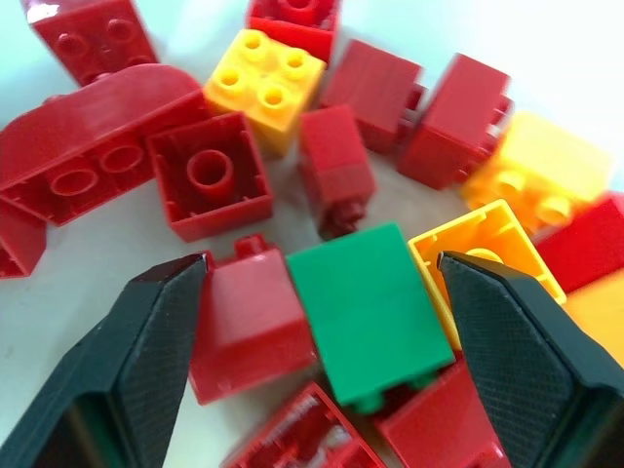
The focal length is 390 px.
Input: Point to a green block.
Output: [372, 310]
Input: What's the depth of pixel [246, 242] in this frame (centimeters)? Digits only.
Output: 10.9
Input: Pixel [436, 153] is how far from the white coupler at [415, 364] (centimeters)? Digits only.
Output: not in this picture
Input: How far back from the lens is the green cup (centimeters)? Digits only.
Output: not in the image
